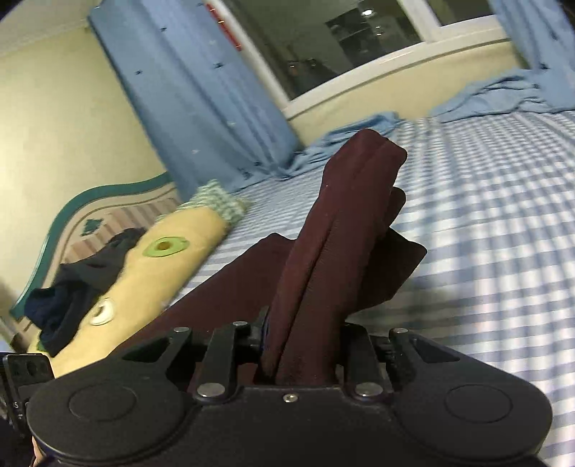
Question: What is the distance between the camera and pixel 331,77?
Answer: about 1131 millimetres

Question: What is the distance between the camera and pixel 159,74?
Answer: about 1221 millimetres

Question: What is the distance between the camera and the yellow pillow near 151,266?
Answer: about 746 millimetres

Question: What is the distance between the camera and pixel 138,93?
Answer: about 1332 millimetres

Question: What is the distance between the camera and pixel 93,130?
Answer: about 1247 millimetres

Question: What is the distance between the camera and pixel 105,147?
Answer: about 1312 millimetres

